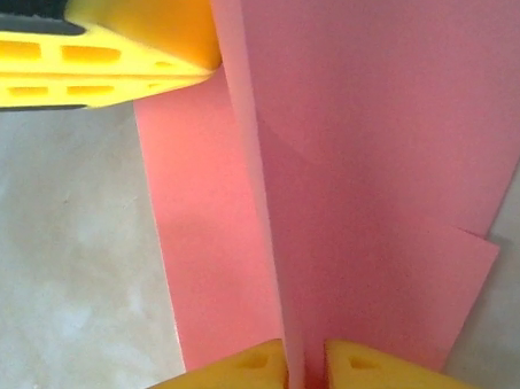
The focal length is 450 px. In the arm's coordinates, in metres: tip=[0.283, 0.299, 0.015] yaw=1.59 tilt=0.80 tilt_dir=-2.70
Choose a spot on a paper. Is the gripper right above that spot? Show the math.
Paper: at (400, 107)
Where the gripper would land: (310, 362)
Offset right in the picture ≈ 0.022 m
Offset up in the picture ≈ 0.054 m
Picture right, in the arm's axes = (cos(yaw), sin(yaw)) = (cos(1.59), sin(1.59)) = (-0.019, 1.000)
Picture up, in the arm's axes = (-sin(yaw), cos(yaw)) = (-1.000, -0.019)
Move = offset right × picture right + offset up × picture up = 0.022 × (-0.019, 1.000) + 0.054 × (-1.000, -0.019) = (-0.054, 0.021) m
Target = tip + move = (0.283, 0.299) + (-0.054, 0.021) = (0.229, 0.320) m
Length of the move = √((-0.054)² + 0.021²) = 0.058 m
Lined up (within 0.02 m)? 0.058 ≥ 0.02, so no
